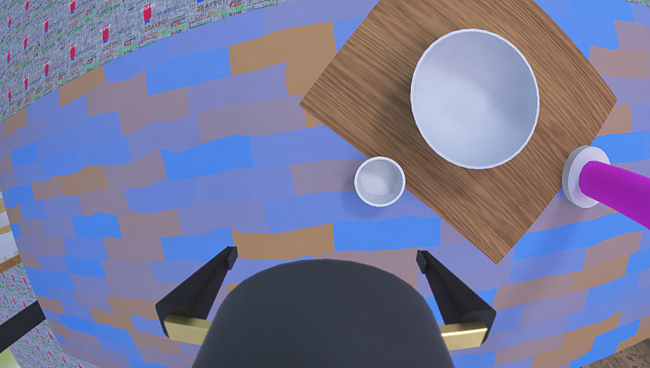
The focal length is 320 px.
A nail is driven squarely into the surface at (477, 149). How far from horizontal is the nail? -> approximately 34°
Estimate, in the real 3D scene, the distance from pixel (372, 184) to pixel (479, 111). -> approximately 7 in
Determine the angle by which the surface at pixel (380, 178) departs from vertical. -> approximately 90°
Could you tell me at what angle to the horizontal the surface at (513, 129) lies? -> approximately 65°
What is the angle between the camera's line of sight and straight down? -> approximately 15°
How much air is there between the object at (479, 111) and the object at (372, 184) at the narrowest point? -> approximately 2 in
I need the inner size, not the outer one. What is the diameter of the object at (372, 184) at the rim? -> approximately 2 in
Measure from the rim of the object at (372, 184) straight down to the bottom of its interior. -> approximately 1 in
